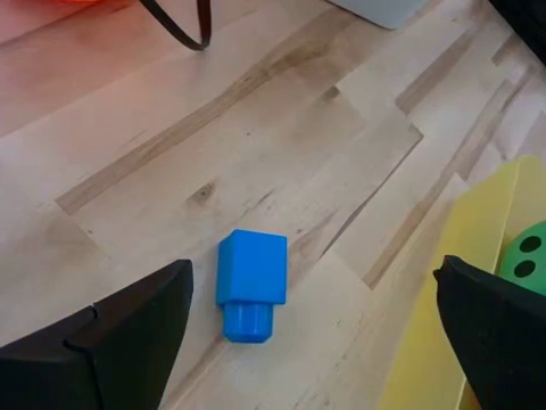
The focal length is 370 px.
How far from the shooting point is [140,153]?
229 mm

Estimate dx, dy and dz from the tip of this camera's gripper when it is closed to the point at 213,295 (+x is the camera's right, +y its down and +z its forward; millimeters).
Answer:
(-47, 33, 108)

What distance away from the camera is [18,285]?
0.601 feet

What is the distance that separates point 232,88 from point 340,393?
22.0cm

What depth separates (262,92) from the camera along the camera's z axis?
0.922ft

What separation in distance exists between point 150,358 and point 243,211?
16.6 centimetres

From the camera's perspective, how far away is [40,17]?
23.4 cm

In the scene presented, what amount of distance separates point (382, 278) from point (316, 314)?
0.204ft

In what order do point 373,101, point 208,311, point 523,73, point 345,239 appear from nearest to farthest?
point 208,311
point 345,239
point 373,101
point 523,73

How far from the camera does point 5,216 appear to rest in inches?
7.51

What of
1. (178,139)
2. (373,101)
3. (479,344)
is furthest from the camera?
(373,101)

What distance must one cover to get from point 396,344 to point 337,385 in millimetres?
55

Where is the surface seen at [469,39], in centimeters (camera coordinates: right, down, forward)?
(22.9, -19.3, 42.4)

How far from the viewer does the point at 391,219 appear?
0.289m

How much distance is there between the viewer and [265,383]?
212mm

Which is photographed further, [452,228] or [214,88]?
[452,228]

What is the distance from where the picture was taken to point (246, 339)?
19.6 centimetres

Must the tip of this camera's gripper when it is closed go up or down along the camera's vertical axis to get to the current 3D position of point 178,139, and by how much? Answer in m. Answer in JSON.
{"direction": "up", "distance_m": 0.063}

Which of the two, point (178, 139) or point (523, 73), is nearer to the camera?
point (178, 139)

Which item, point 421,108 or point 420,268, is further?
point 421,108

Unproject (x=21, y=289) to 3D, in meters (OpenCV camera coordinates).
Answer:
(-0.125, 0.042, 0.183)

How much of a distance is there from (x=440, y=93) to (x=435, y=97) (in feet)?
0.037

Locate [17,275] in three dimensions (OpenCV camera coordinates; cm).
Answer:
(-12.8, 3.5, 18.4)

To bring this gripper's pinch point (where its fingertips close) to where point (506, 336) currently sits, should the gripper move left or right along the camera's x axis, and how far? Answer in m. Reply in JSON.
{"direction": "right", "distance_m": 0.036}

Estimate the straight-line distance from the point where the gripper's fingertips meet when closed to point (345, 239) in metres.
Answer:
0.162

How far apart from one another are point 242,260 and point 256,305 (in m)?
0.025

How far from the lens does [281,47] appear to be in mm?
305
